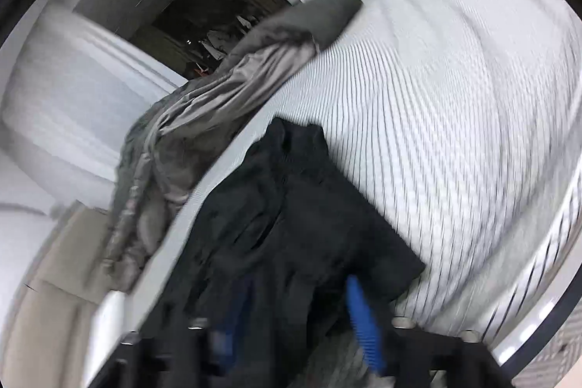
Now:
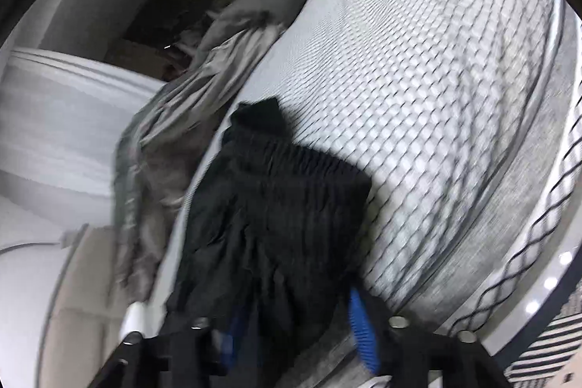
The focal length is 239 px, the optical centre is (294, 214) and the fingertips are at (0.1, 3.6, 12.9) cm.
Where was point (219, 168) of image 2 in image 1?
[246, 175]
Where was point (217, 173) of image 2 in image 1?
[243, 179]
